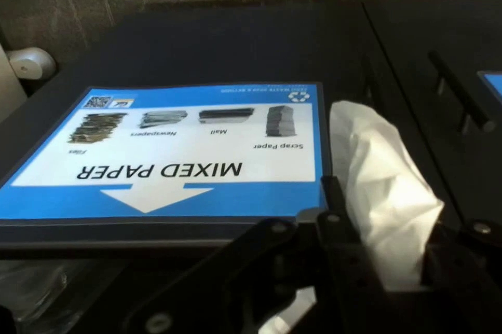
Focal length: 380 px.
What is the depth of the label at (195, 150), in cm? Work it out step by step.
Actual size ≈ 28.5 cm
Opposite edges: (33, 153), (321, 149)
Size in the image = sqrt((321 - 33)^2 + (153 - 149)^2) = 288 px
Depth = focal length * actual size / size in the image = 380 * 28.5 / 288 = 37.6 cm
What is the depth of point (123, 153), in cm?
37.1
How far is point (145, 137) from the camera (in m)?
0.39
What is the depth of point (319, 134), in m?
0.38
